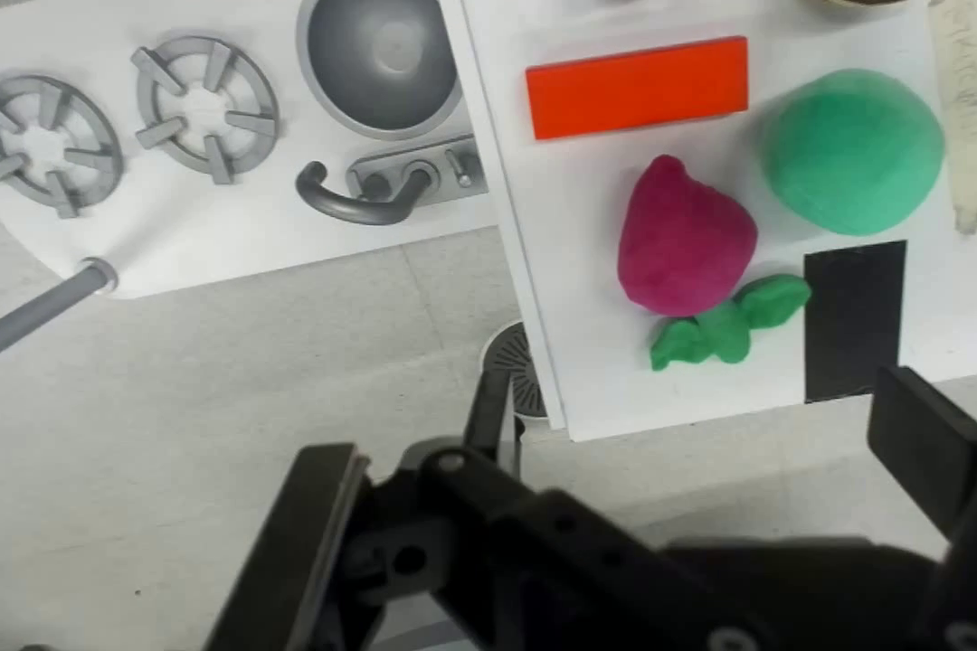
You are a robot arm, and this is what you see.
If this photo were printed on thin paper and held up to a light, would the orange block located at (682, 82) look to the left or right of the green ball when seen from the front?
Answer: Left.
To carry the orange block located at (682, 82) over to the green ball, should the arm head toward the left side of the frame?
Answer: No.
